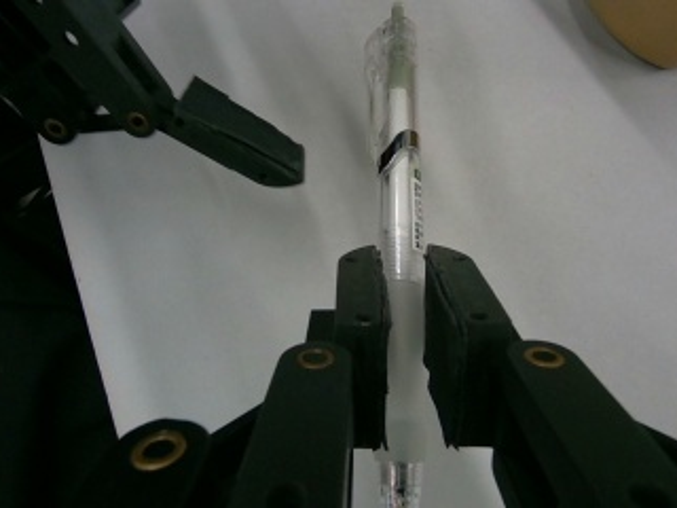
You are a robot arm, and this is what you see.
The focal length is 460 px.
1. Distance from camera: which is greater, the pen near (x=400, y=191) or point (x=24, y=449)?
point (x=24, y=449)
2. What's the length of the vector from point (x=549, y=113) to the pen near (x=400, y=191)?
4.4 inches
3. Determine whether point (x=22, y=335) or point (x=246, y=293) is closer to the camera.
point (x=246, y=293)
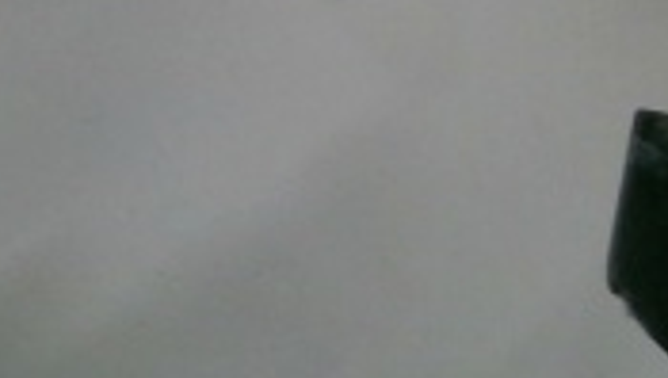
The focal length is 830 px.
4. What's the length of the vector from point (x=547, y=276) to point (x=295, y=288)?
1.7 inches
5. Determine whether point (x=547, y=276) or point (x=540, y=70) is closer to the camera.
point (x=547, y=276)
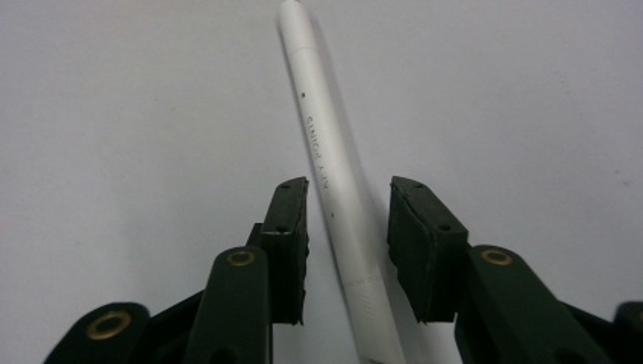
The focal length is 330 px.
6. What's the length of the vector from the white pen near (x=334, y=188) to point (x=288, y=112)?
1.6 inches
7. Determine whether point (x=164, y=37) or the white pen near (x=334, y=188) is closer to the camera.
the white pen near (x=334, y=188)
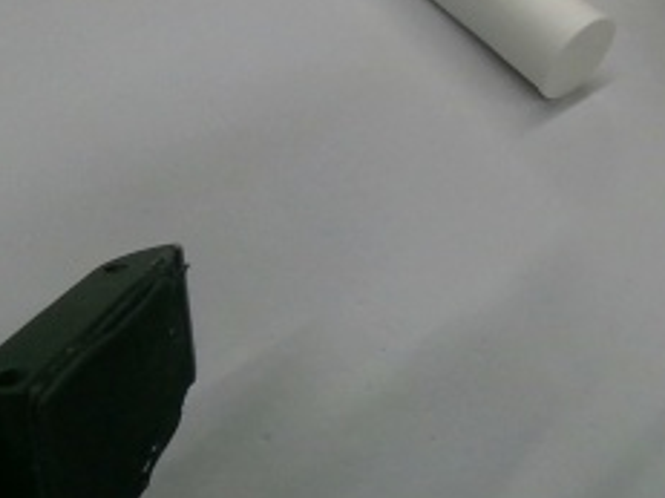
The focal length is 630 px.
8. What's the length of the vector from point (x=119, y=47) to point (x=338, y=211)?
3.0 inches
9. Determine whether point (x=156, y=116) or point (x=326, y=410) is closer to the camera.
point (x=326, y=410)
